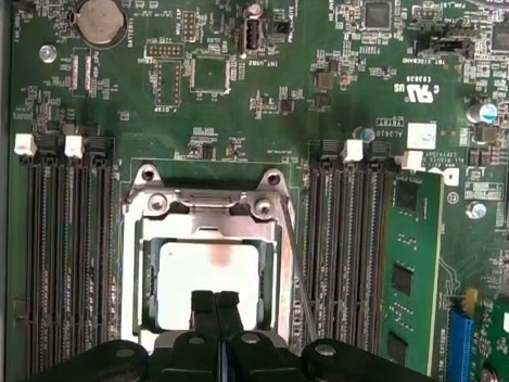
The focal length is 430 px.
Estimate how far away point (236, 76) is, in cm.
19.2
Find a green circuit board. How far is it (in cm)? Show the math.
Pixel: (190, 99)
Edge pixels: (10, 169), (507, 169)
Size in the image = 507 - 10 = 497 px
Actual size: about 22.4 cm
Distance from the camera = focal length * actual size / size in the image = 430 * 22.4 / 497 = 19.4 cm
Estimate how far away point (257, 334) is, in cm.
11.6
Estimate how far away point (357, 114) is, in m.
0.19
